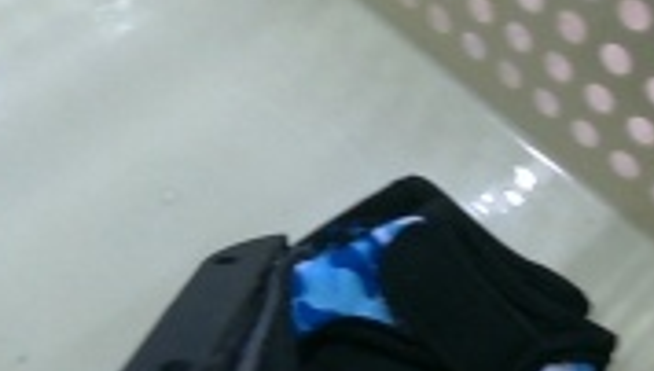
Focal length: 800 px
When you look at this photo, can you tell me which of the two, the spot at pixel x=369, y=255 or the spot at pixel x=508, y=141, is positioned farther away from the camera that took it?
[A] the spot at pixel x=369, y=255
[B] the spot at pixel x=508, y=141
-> [B]
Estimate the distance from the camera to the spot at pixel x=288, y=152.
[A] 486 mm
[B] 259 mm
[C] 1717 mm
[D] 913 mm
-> [B]
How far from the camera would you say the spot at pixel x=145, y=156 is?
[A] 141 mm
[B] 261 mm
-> [B]
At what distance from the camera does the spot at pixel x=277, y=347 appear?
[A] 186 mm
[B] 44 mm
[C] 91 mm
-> [C]
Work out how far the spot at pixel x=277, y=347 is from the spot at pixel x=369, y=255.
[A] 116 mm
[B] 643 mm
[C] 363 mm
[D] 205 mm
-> [A]
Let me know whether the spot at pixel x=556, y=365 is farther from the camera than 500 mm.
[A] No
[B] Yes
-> [A]
